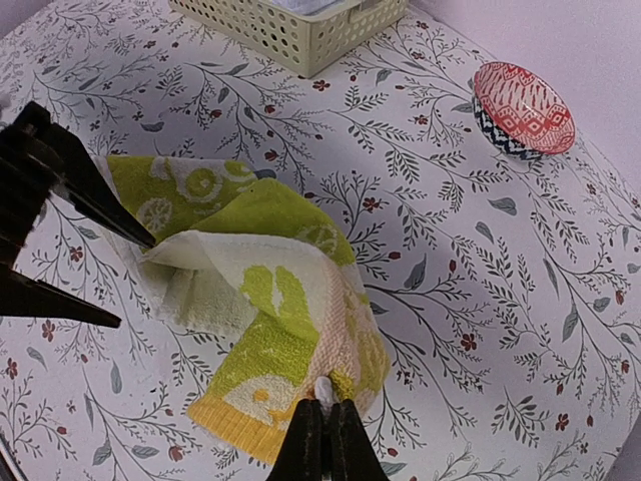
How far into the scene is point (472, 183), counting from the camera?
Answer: approx. 29.5 centimeters
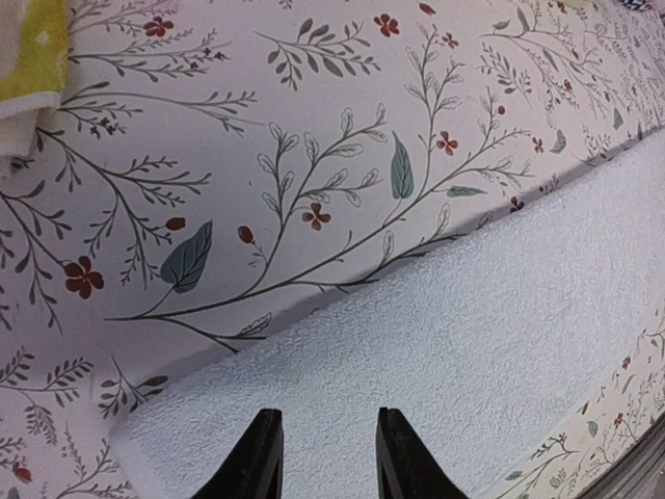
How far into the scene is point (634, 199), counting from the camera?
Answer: approx. 25.2 centimeters
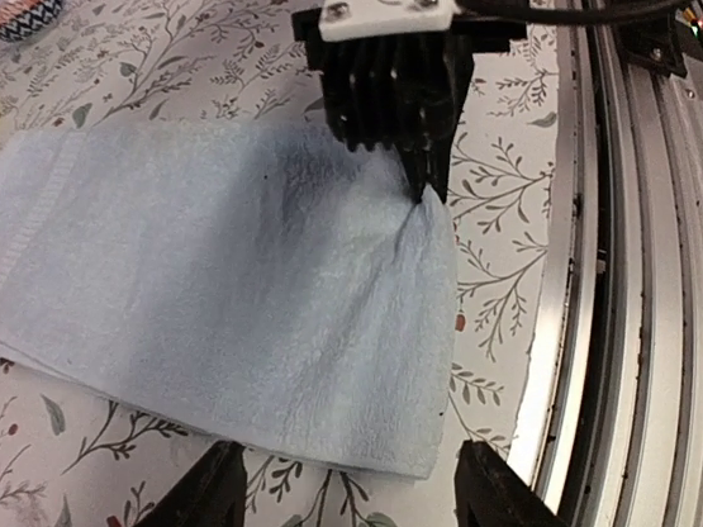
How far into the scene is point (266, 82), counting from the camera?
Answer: approx. 28.8 centimeters
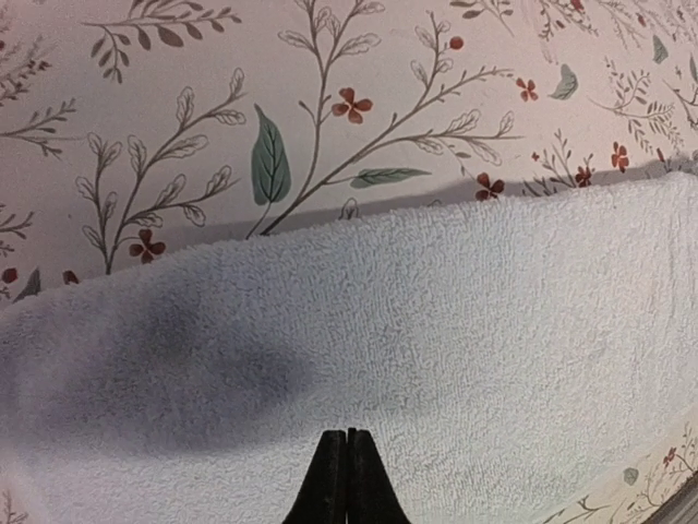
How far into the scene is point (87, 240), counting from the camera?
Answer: approx. 10.9 centimeters
